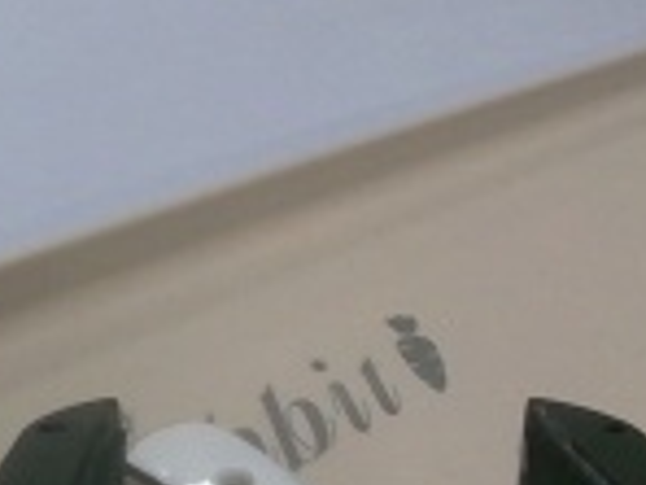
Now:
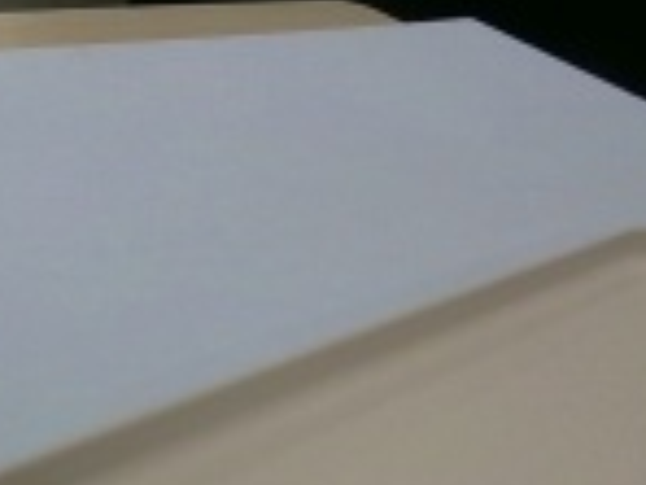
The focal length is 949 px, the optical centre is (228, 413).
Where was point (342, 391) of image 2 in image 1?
[432, 181]
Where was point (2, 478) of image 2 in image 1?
[38, 260]
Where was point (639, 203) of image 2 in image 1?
out of view
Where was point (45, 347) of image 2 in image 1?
[90, 125]
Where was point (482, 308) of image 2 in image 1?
[594, 94]
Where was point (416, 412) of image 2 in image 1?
[517, 207]
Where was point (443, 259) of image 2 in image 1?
[547, 44]
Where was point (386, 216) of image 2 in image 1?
out of view
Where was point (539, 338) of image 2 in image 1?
out of view
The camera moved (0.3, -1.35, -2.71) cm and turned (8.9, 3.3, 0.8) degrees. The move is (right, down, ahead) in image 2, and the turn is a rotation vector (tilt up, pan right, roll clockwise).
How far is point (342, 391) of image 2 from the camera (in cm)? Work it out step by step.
Same point in image 1: (432, 181)
Lens distortion: small
Corrected for the turn = (432, 181) rotated by (-8.9, -3.3, -0.8) degrees = (369, 332)
Shift in y = 332 − 391 = -59 px
Pixels from centre = 332 − 413 = -81 px
Depth = (focal length × move down − pixels from centre × move ahead) / shift = (949 × (-1.35) − (-81) × (-2.71)) / (-59) = (-1281.15 − 219.51) / (-59) = -1500.66 / (-59) = 25.4 cm
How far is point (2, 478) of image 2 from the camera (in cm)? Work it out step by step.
Same point in image 1: (38, 260)
Lens distortion: small
Corrected for the turn = (38, 260) rotated by (-8.9, -3.3, -0.8) degrees = (-18, 411)
Shift in y = 411 − 478 = -67 px
Pixels from centre = 411 − 413 = -2 px
Depth = (focal length × move down − pixels from centre × move ahead) / shift = (949 × (-1.35) − (-2) × (-2.71)) / (-67) = (-1281.15 − 5.42) / (-67) = -1286.57 / (-67) = 19.2 cm
